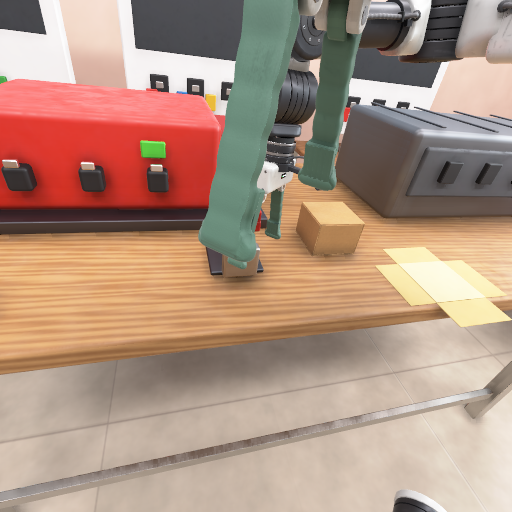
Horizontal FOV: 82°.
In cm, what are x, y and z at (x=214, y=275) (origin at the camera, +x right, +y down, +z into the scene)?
(-8.3, 3.9, 58.9)

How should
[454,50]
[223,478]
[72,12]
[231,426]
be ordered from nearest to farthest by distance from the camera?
[454,50]
[223,478]
[231,426]
[72,12]

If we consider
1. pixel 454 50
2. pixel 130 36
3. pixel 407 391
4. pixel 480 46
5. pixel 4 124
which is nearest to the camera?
pixel 480 46

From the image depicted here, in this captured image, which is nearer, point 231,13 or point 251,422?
point 251,422

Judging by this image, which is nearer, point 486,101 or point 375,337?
point 375,337

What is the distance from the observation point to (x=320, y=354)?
1.39 m

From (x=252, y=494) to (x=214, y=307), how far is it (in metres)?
0.78

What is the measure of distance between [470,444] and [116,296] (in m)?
1.39

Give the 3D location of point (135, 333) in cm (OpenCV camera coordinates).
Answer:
(-18.6, 11.9, 45.5)

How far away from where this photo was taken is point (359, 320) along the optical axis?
55.1 cm

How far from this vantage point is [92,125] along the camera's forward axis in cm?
57.1

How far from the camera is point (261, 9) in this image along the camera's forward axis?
0.12 meters

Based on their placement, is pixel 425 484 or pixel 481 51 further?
pixel 425 484

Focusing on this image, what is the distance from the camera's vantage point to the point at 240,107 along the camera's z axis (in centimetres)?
13.4

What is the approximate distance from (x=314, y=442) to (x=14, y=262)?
42.27 inches

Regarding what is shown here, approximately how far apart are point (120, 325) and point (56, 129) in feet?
1.31

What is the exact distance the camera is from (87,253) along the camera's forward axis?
598 millimetres

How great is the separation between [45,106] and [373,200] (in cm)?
85.1

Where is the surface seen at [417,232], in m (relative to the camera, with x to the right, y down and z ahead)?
(0.464, -0.068, 0.849)

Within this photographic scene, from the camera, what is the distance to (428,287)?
635 millimetres

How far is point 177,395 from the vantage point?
3.782 ft

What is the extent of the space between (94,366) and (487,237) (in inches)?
58.22

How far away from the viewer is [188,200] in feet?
2.33
